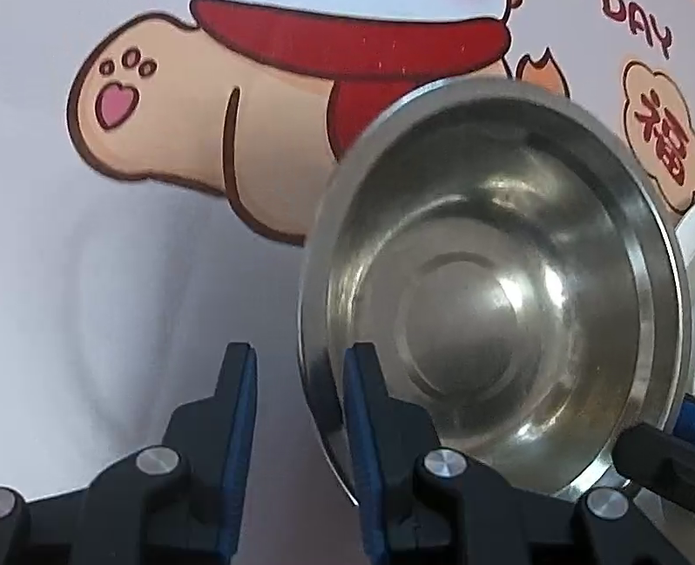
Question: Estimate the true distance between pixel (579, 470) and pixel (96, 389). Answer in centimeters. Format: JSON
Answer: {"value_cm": 16.3}

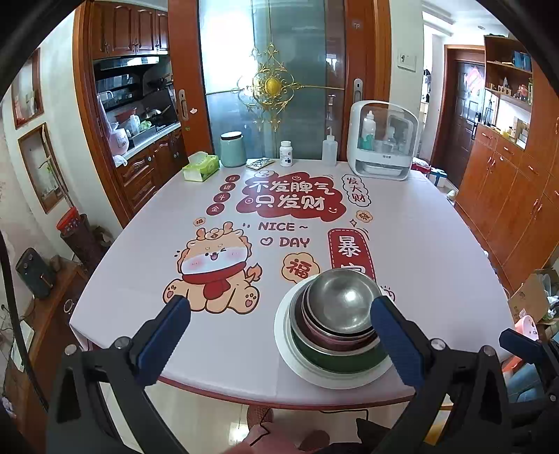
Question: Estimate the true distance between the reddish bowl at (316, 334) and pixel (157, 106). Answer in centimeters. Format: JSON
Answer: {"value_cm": 257.7}

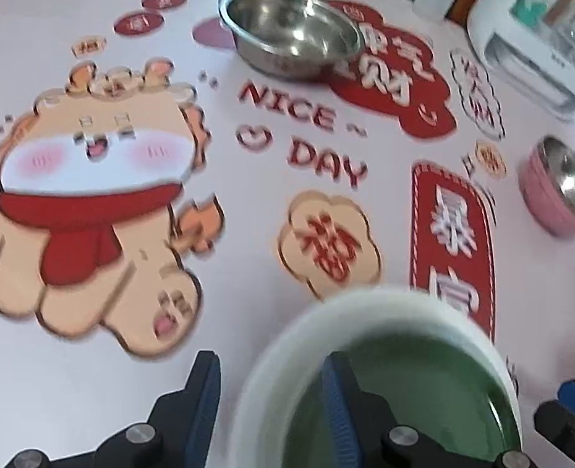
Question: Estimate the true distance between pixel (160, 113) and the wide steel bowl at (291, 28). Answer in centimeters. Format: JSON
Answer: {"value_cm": 20.1}

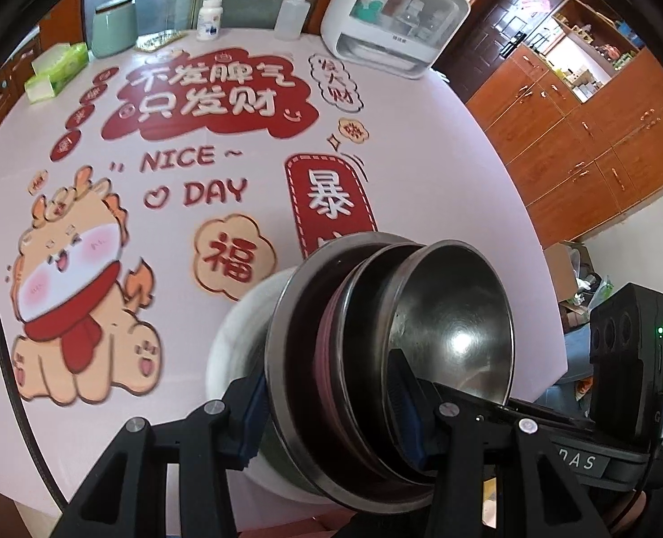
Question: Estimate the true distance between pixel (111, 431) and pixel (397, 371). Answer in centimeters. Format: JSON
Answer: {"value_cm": 24.9}

